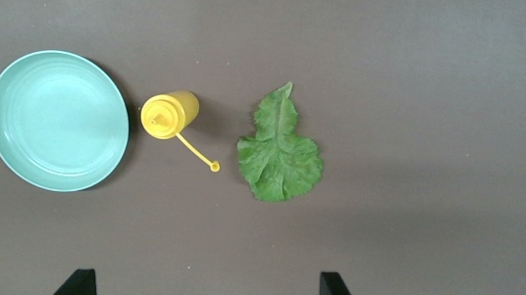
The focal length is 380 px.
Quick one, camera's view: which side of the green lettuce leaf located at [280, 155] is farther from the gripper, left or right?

right

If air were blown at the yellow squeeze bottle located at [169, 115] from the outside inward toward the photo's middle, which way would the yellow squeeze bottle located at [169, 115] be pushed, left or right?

right

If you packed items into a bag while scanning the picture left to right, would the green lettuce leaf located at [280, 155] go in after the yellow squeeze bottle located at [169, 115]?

yes

